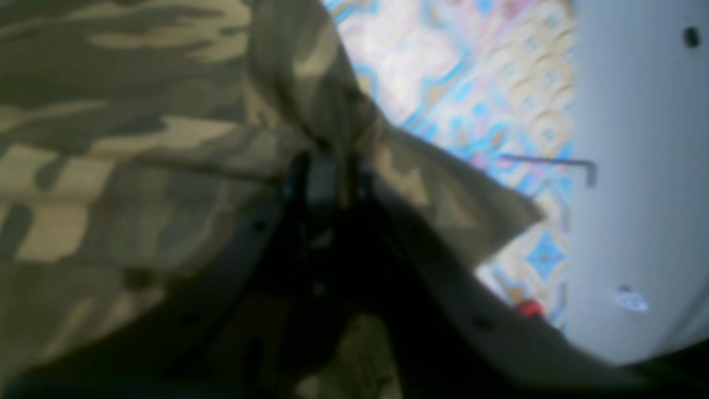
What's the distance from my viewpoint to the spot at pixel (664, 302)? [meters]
Around 0.338m.

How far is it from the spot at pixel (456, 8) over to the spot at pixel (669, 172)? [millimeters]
Approximately 271mm.

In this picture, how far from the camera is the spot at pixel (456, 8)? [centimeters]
Its depth is about 22.7cm.

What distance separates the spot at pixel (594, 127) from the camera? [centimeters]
Maybe 28.7cm.

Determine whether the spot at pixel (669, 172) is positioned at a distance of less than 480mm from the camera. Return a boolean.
true

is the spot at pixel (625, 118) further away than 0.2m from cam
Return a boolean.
true

